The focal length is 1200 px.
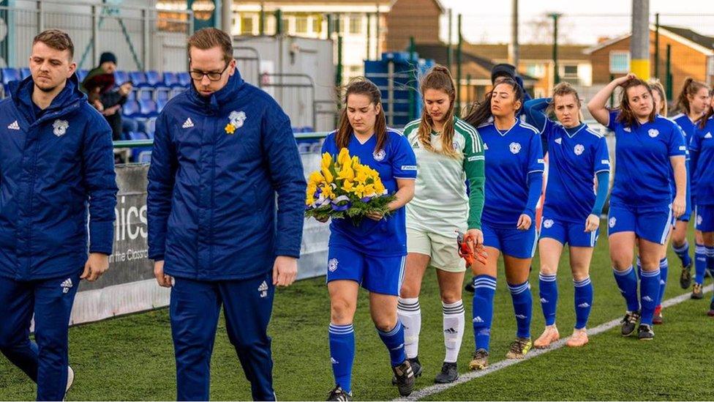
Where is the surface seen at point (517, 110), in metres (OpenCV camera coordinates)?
(1.10, -0.62, 8.23)

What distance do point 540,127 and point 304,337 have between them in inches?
95.1

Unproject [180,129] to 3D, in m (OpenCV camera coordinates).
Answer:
(-0.77, -0.31, 5.26)

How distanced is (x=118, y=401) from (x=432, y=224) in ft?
7.12

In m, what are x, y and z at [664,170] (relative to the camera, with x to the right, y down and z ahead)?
(2.35, -0.23, 9.20)

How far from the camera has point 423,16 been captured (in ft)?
96.7

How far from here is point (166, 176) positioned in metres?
5.35

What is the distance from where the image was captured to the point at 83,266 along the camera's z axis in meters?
5.82

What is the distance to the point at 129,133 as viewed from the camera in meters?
15.2

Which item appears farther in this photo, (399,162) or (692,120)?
(692,120)

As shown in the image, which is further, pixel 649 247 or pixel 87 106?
pixel 649 247

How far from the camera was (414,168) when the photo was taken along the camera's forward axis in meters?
6.68

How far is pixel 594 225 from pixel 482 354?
128 cm

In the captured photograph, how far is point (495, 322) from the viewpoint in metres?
10.1

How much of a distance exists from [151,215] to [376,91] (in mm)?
1782

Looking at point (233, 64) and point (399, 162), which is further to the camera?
point (399, 162)

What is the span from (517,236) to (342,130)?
1.88 metres

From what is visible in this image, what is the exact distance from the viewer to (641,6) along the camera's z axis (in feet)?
54.3

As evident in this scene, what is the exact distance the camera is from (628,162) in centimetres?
923

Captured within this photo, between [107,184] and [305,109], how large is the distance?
1645 centimetres

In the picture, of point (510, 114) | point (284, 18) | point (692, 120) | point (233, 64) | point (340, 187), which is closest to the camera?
point (233, 64)

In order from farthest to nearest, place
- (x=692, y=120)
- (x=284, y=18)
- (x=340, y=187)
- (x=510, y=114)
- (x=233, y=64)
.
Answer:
(x=284, y=18) > (x=692, y=120) > (x=510, y=114) > (x=340, y=187) > (x=233, y=64)

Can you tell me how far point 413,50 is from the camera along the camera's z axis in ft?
77.1
